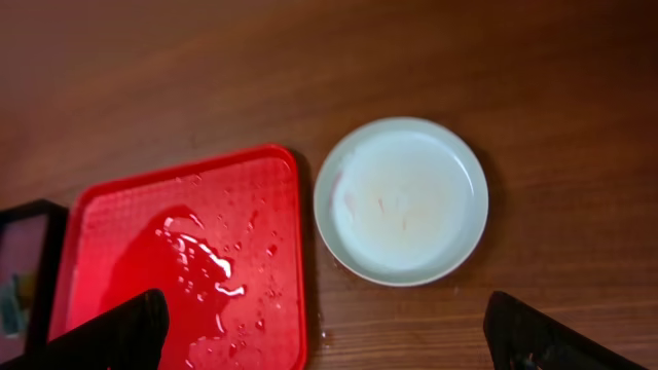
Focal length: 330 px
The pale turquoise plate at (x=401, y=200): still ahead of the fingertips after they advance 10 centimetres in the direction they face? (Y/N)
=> Y
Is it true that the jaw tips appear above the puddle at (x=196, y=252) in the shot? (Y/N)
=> N
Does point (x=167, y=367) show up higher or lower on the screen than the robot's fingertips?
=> lower
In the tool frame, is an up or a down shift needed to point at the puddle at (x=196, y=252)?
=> down
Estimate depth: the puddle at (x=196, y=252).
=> 44.9 centimetres
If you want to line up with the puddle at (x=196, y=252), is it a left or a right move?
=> left
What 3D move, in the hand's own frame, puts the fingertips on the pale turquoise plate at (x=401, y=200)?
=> right: 8.4 centimetres, down: 10.4 centimetres, forward: 26.5 centimetres
